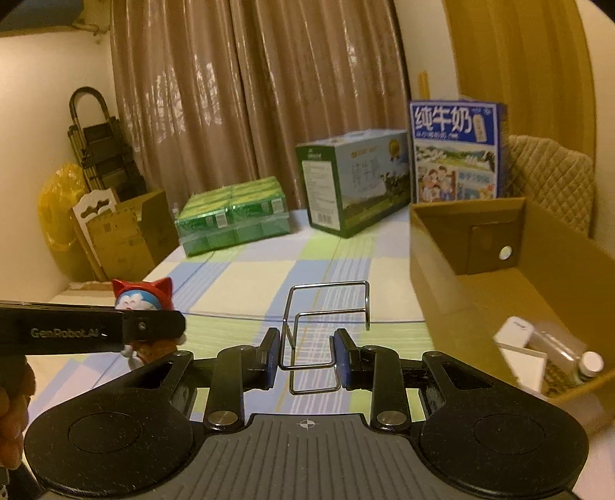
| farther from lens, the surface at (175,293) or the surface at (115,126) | The surface at (115,126). |
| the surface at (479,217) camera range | 38 cm. |
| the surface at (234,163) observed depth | 164 cm. |
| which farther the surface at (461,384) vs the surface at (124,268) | The surface at (124,268). |
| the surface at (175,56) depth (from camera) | 130 cm. |
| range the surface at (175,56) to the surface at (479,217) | 187 cm. |
